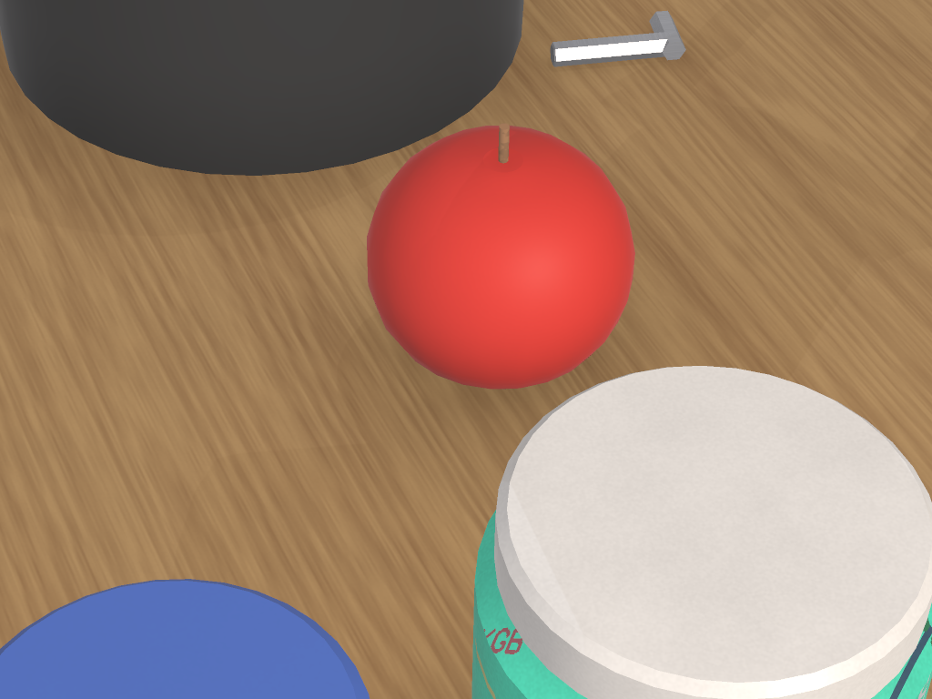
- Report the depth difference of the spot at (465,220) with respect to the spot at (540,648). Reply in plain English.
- The range offset of the spot at (465,220) beyond the spot at (540,648) is 12.9 cm.
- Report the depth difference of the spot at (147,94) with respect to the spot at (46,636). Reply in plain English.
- The range offset of the spot at (147,94) beyond the spot at (46,636) is 29.6 cm.
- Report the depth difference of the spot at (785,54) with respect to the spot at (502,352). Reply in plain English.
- The range offset of the spot at (785,54) beyond the spot at (502,352) is 14.4 cm.
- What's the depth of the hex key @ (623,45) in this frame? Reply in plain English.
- The photo places the hex key @ (623,45) at a depth of 62.3 cm.
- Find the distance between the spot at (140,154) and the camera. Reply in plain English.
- Measured from the camera, the spot at (140,154) is 58.6 cm away.
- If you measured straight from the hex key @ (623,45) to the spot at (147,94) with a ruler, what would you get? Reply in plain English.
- A straight line from the hex key @ (623,45) to the spot at (147,94) would be 15.1 cm long.
